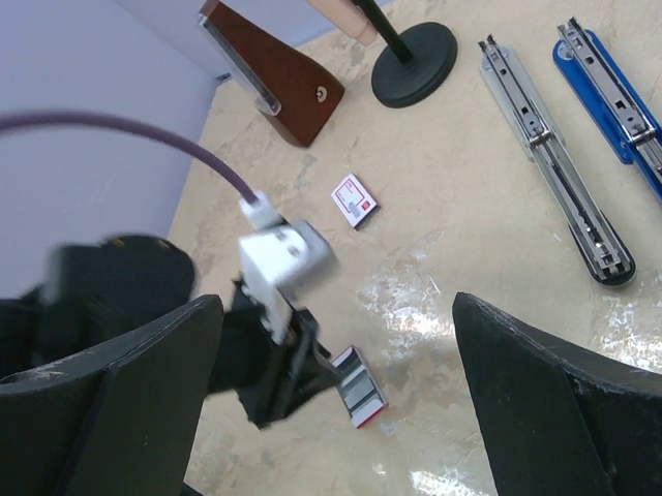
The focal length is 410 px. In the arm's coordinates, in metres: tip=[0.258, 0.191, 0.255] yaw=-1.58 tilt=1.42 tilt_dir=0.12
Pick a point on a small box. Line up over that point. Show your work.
Small box: at (353, 198)
Going straight down, the gripper lands at: (533, 390)
Gap right in the image ≈ -0.150 m
Gap up in the image ≈ 0.233 m
Image right, in the arm's axes = (cos(yaw), sin(yaw)) = (cos(-1.58), sin(-1.58)) = (-0.009, -1.000)
Image up, in the arm's axes = (-sin(yaw), cos(yaw)) = (1.000, -0.009)
Move = gap right * image right + gap up * image up = -0.150 * (-0.009, -1.000) + 0.233 * (1.000, -0.009) = (0.234, 0.148) m
Target = tip + move = (0.258, 0.191) + (0.234, 0.148) = (0.492, 0.339) m
Distance to move = sqrt(0.234^2 + 0.148^2) = 0.277 m
Already lined up (within 0.02 m)? 0.277 >= 0.02, so no
